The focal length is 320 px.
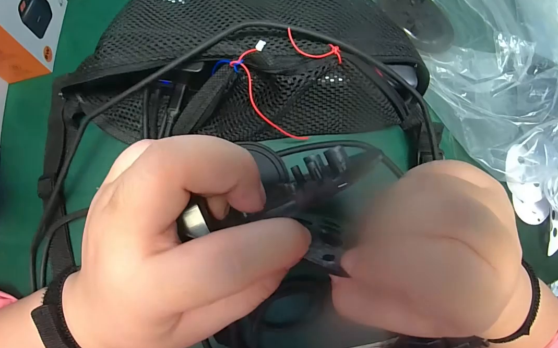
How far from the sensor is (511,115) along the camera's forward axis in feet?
0.811

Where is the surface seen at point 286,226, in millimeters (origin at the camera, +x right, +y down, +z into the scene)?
(3, 17, 101)

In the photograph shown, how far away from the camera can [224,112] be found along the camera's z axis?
22.6 centimetres

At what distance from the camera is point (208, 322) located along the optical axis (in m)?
0.112

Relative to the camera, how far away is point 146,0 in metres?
0.208

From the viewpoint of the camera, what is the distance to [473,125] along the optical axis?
0.816 feet

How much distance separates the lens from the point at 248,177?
0.100 m

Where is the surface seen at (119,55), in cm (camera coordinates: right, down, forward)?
(-10.7, -7.9, 18.6)

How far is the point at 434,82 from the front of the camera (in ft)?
0.855

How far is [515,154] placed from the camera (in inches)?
10.21

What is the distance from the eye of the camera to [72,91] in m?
0.225
